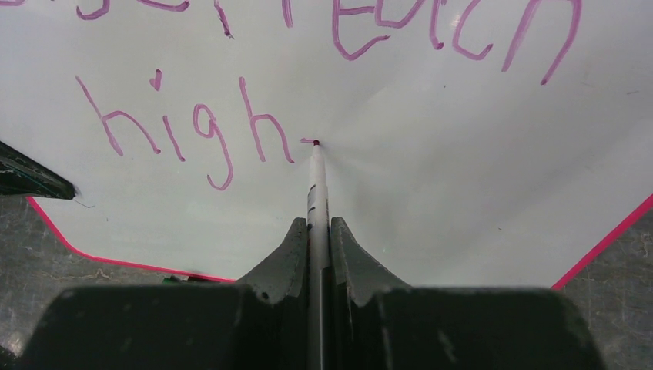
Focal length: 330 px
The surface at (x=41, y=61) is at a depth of 17.6 cm.
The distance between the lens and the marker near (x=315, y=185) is 16.1 cm.
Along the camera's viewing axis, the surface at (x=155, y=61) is 16.6 cm out.
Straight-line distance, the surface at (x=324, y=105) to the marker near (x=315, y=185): 4.2 cm.
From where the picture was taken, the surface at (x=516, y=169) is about 18.1 cm away.
